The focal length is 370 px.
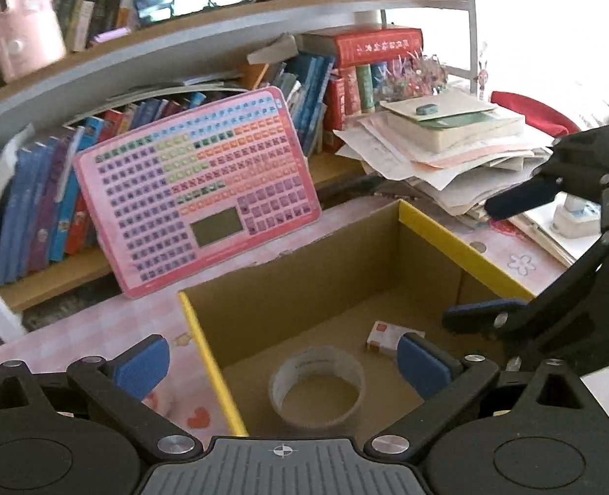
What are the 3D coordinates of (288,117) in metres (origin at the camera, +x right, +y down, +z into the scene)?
(-0.023, -0.193, 0.521)

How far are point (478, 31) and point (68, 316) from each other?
856 mm

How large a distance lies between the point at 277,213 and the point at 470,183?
0.937ft

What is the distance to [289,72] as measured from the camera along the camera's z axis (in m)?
0.596

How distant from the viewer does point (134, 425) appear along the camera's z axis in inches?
2.47

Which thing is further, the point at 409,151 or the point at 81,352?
the point at 409,151

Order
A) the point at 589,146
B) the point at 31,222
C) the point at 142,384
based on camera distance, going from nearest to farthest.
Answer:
the point at 142,384 → the point at 589,146 → the point at 31,222

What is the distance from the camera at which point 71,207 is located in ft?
1.527

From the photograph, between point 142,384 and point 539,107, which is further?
point 539,107

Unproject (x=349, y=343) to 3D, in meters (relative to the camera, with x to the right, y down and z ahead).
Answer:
(0.047, 0.101, 0.376)

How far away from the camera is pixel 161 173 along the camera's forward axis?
0.460 m

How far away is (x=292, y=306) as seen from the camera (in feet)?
1.195

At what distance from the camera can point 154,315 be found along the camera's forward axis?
0.440 metres

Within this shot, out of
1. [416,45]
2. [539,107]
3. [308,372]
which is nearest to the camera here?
[308,372]

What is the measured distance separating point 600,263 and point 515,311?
1.85 inches

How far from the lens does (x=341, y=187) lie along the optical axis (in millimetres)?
627

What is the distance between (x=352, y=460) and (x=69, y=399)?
74 mm

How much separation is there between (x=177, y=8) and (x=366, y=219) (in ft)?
1.137

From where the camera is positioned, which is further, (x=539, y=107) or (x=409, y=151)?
(x=539, y=107)

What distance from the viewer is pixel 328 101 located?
0.601 meters

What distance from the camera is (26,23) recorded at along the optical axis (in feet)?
0.844

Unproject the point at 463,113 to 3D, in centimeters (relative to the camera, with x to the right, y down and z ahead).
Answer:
(25.9, -21.5, 52.8)

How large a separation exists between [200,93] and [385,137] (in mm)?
294
